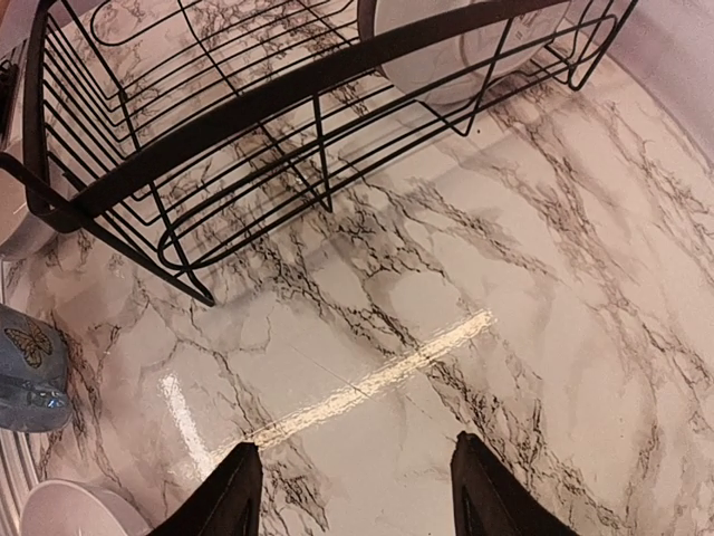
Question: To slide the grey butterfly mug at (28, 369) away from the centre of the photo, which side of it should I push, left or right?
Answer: Right.

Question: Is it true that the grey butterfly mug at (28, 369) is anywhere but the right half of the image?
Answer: Yes.

